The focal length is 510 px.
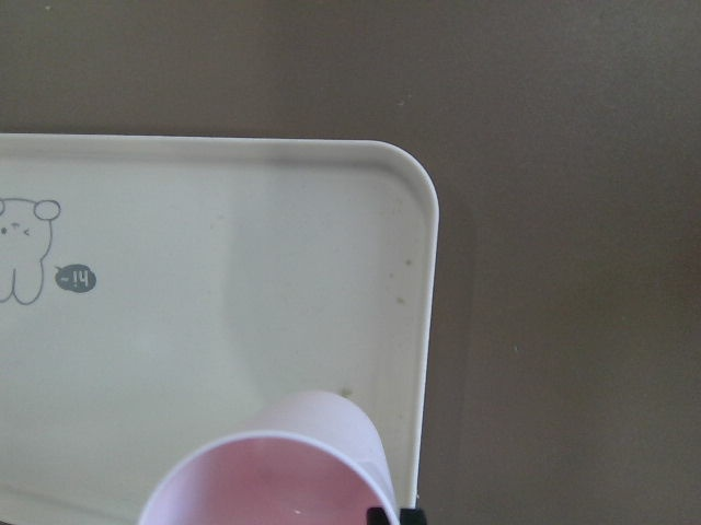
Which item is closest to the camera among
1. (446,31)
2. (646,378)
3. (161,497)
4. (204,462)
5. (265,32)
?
(161,497)

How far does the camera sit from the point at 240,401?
0.26 m

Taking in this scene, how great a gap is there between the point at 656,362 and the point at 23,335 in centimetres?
33.4

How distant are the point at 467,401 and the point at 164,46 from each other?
0.24 m

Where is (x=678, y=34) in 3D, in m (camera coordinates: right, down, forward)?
(0.139, -0.096, 0.214)

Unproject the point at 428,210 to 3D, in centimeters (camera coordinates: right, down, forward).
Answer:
(3.5, -2.3, 23.3)

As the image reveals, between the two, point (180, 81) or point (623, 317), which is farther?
point (180, 81)

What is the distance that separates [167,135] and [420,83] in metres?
0.14

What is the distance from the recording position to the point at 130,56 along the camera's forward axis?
11.17 inches

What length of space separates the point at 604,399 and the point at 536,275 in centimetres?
6.1

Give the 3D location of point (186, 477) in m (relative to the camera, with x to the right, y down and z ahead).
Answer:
(-0.059, 0.077, 0.180)

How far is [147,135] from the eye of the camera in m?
0.28

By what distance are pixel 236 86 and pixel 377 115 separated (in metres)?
0.08

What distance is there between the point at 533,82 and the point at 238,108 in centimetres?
14.7

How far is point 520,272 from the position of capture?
229mm

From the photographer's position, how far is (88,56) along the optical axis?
0.956 feet

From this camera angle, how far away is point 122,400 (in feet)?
0.92

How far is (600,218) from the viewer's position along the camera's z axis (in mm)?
221

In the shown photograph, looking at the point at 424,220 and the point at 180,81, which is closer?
the point at 424,220

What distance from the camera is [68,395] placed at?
0.29 m

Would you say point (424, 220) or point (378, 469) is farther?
point (424, 220)

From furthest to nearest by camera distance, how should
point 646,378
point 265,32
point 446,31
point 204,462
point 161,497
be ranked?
point 265,32, point 446,31, point 646,378, point 204,462, point 161,497

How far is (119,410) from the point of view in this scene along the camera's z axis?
28.1 cm
